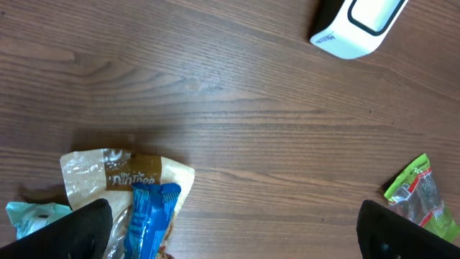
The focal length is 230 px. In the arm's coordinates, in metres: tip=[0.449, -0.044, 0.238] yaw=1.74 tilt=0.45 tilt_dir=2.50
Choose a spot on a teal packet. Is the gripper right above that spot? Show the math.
Teal packet: pixel (31, 216)
Going straight down, the gripper lands at: (172, 128)
Offset right in the image ≈ -0.159 m
Offset up in the image ≈ -0.089 m
Image right, in the arm's axes = (cos(yaw), sin(yaw)) = (cos(1.74), sin(1.74)) = (-0.168, 0.986)
Image up, in the arm's axes = (-sin(yaw), cos(yaw)) = (-0.986, -0.168)
Move = offset right × image right + offset up × image up = -0.159 × (-0.168, 0.986) + (-0.089) × (-0.986, -0.168) = (0.114, -0.142) m
Target = tip + move = (0.449, -0.044) + (0.114, -0.142) = (0.563, -0.186) m
Length of the move = √(0.114² + (-0.142)²) = 0.182 m
Lined up (within 0.02 m)? 0.182 ≥ 0.02, so no
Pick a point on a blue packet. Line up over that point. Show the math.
Blue packet: pixel (155, 197)
Going straight down, the gripper lands at: (172, 128)
Offset right in the image ≈ -0.026 m
Offset up in the image ≈ -0.072 m
Image right, in the arm's axes = (cos(yaw), sin(yaw)) = (cos(1.74), sin(1.74)) = (-0.168, 0.986)
Image up, in the arm's axes = (-sin(yaw), cos(yaw)) = (-0.986, -0.168)
Move = offset right × image right + offset up × image up = -0.026 × (-0.168, 0.986) + (-0.072) × (-0.986, -0.168) = (0.075, -0.014) m
Target = tip + move = (0.449, -0.044) + (0.075, -0.014) = (0.524, -0.058) m
Length of the move = √(0.075² + (-0.014)²) = 0.076 m
Lined up before the move (within 0.02 m)? 0.076 ≥ 0.02, so no
